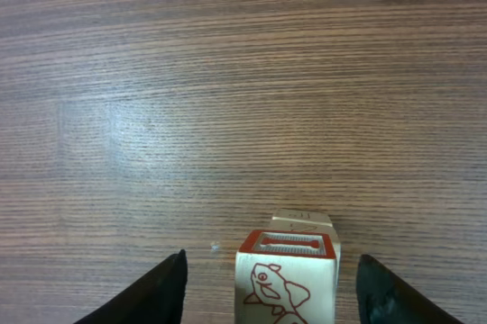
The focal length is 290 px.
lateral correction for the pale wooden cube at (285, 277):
0.4cm to the right.
